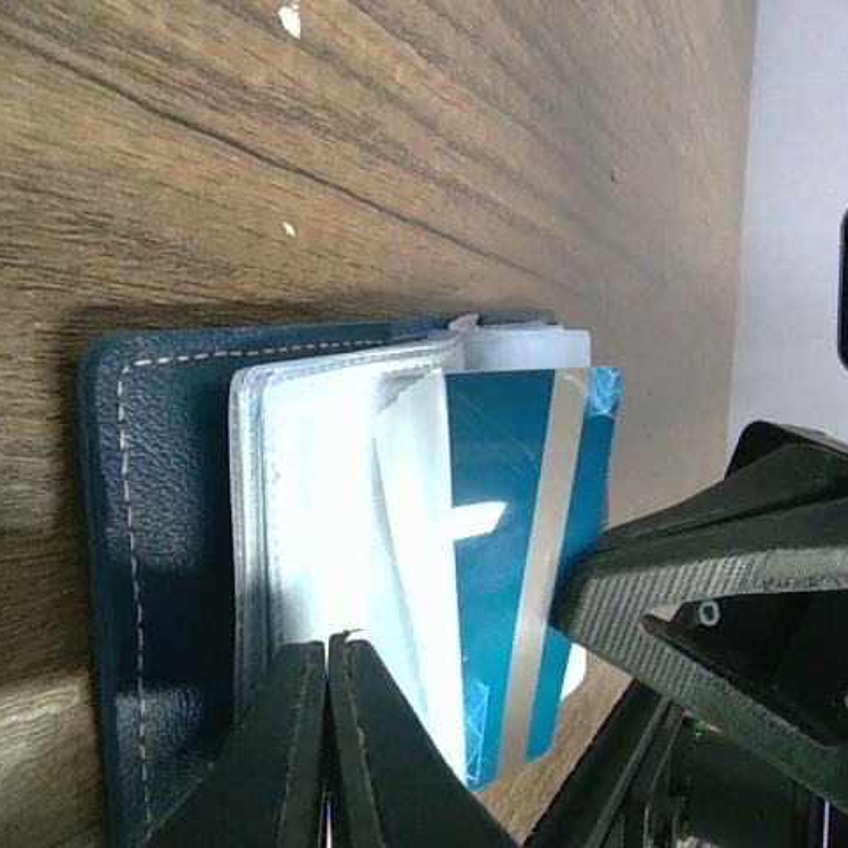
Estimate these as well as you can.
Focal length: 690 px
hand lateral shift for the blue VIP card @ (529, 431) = right 4 cm
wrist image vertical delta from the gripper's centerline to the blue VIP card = up 2 cm
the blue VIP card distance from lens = 12 cm
